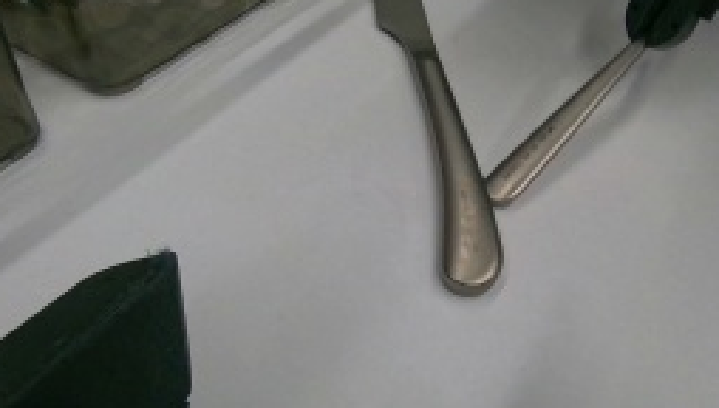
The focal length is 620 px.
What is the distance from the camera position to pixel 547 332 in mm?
168

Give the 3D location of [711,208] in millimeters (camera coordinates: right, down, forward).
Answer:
(126, 1, 207)

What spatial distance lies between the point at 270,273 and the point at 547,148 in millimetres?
109

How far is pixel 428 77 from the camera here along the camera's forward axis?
23.7 cm

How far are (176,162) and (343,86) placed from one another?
7.0cm

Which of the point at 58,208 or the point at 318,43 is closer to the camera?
the point at 58,208

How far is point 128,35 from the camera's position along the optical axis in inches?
8.44

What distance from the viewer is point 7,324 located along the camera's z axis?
16.1cm

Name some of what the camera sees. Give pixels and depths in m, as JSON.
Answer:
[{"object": "slim steel utensil handle", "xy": [564, 126], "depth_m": 0.223}]

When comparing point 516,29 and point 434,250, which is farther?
point 516,29

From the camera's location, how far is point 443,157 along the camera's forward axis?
0.209m

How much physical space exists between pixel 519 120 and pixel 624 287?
0.263ft

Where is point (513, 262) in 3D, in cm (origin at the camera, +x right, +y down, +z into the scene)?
(4.8, 1.8, 18.5)

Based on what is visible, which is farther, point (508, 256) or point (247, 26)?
point (247, 26)

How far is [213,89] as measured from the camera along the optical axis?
231 mm

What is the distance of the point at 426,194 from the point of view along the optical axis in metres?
0.202

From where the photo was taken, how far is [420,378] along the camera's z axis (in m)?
0.157
